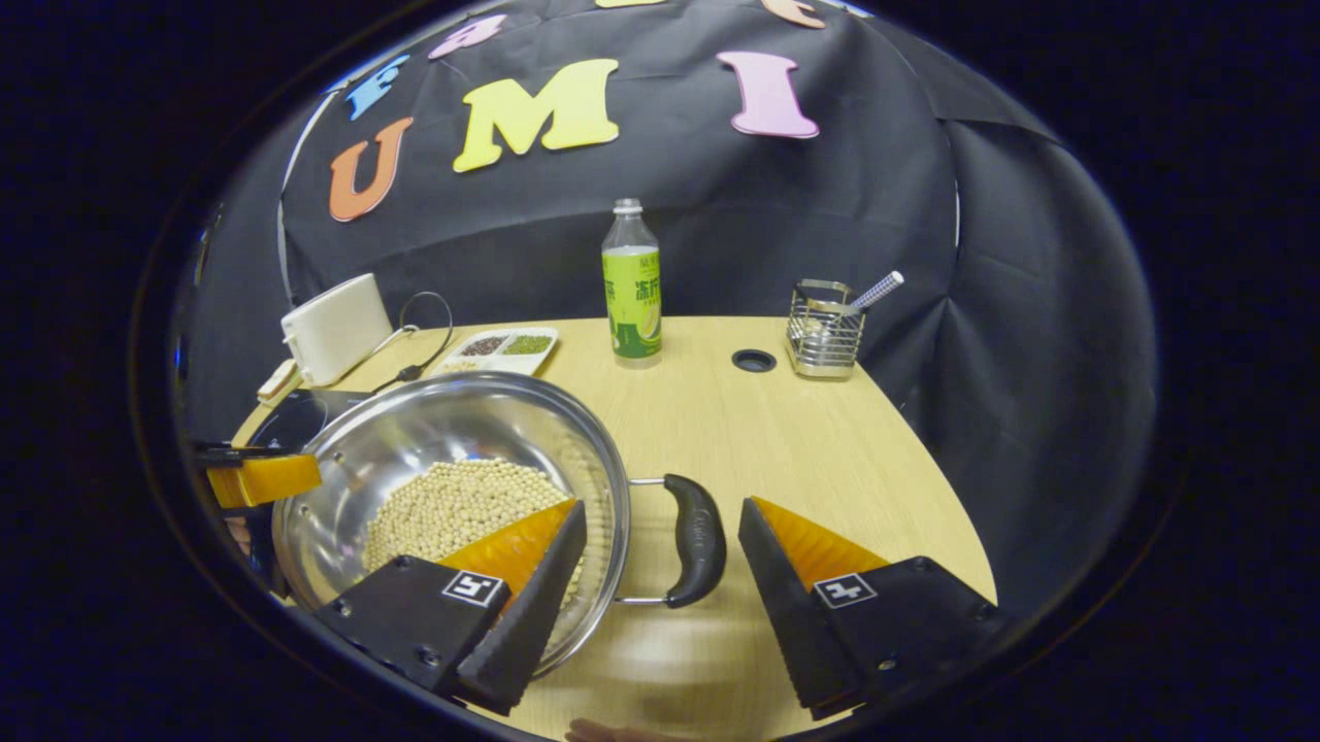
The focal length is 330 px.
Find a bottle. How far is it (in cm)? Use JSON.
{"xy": [630, 250], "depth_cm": 32.0}
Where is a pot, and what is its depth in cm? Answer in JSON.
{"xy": [483, 413], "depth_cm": 24.8}
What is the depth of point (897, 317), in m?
0.60
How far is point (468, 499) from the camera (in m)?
0.21
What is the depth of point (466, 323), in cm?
65.1
